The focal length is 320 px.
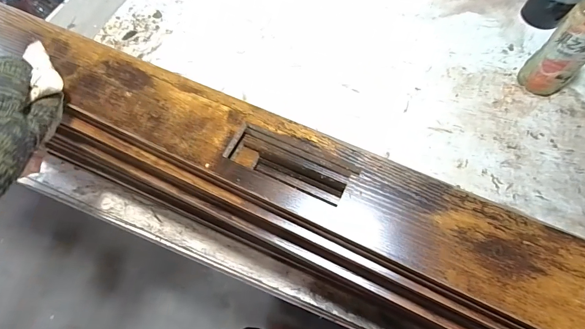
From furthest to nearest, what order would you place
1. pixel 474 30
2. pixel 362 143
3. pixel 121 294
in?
pixel 121 294, pixel 474 30, pixel 362 143

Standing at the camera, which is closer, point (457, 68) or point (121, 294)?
point (457, 68)

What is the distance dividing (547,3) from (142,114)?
2.466 ft

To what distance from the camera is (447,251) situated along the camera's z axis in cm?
26.4

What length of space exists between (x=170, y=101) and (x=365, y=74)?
0.391 m

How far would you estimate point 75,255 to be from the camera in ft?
4.389

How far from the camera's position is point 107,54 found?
366 millimetres

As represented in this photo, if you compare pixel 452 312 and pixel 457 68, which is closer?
pixel 452 312

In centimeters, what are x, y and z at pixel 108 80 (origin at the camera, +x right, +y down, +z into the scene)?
(-20.4, -9.3, 35.1)

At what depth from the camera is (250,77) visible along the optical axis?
2.026ft

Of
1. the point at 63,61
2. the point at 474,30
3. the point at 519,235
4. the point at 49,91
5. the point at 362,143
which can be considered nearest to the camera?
the point at 519,235

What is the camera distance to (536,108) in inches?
22.07

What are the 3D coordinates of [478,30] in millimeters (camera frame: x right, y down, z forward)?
(387, -280, 639)

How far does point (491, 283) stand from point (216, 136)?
0.890ft

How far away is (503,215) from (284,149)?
0.685 ft

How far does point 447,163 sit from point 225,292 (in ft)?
3.626

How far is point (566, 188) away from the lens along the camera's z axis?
0.498 m

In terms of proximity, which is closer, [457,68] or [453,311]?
[453,311]

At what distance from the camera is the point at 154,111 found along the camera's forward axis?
0.331m

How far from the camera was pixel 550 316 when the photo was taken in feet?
0.795

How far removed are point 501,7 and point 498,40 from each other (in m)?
0.097

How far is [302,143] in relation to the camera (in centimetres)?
31.2

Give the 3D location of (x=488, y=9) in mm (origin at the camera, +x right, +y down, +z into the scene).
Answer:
(425, -337, 663)
